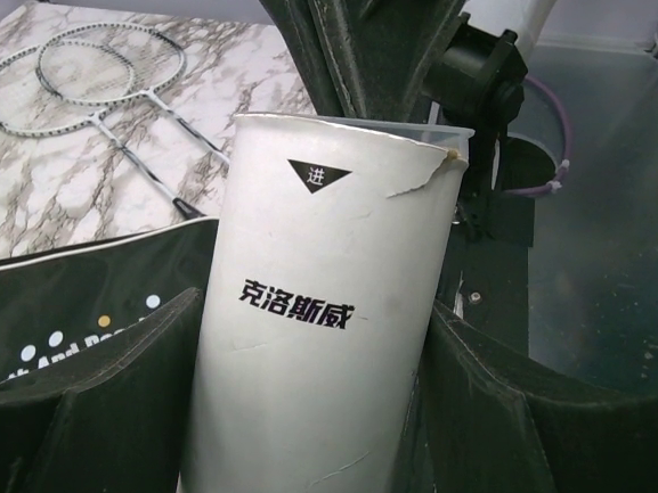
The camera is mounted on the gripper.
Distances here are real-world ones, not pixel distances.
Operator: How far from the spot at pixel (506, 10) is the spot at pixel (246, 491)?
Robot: 406 mm.
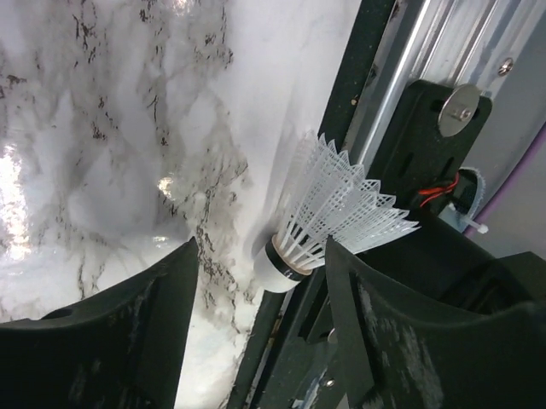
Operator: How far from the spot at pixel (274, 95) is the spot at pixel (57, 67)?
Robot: 75 mm.
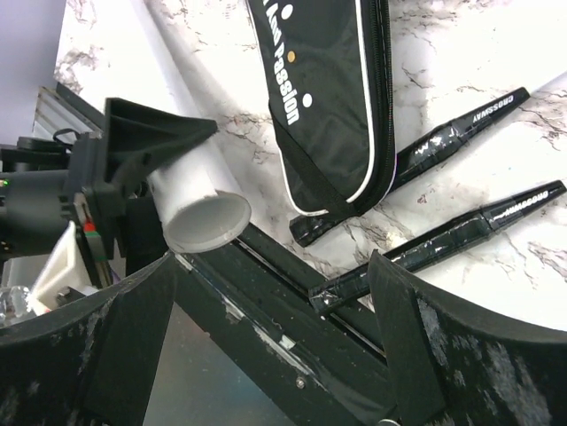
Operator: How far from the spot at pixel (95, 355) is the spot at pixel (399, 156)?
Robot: 245 mm.
